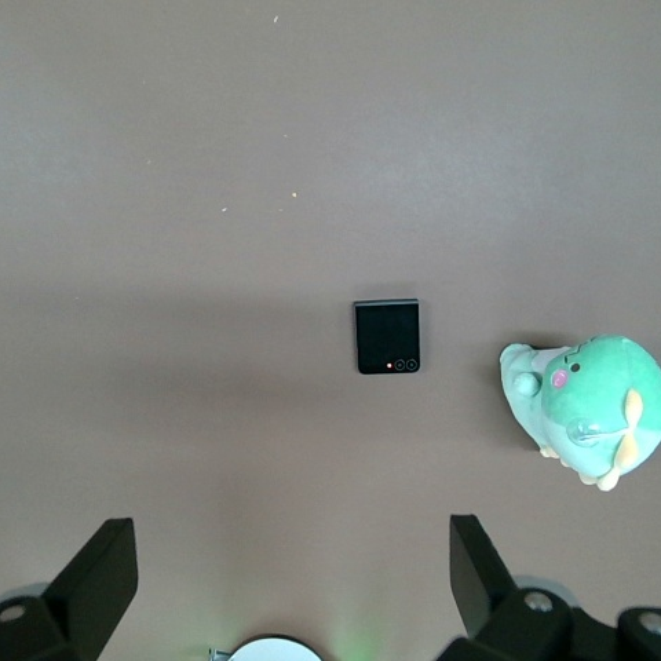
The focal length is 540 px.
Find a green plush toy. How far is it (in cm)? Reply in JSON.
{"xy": [592, 400], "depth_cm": 44.0}
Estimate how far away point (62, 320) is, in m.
0.636
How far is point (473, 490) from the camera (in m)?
0.642
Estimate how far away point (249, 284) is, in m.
0.613
